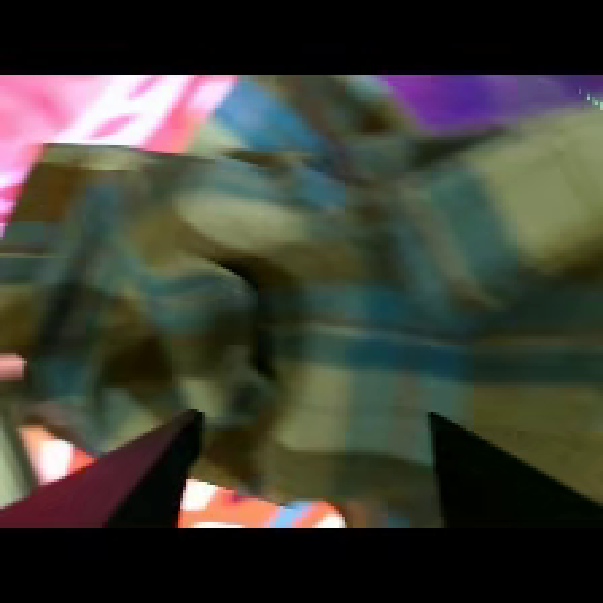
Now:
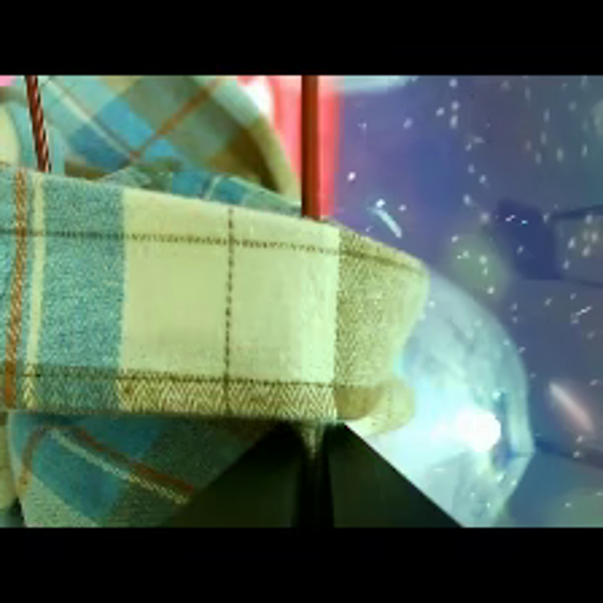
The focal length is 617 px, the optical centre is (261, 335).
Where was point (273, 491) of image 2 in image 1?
on the gripper
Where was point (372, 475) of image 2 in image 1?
on the gripper
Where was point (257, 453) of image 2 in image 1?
on the gripper
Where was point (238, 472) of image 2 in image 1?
on the gripper
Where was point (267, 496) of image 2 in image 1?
on the gripper
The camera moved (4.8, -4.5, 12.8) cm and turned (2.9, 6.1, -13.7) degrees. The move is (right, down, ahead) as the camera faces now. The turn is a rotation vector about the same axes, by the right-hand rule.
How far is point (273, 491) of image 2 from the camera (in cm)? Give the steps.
In image 1: it moves with the camera, so can't triangulate
Estimated depth ≈ 11.7 cm
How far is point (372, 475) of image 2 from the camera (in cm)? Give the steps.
In image 1: it moves with the camera, so can't triangulate
Estimated depth ≈ 12.4 cm
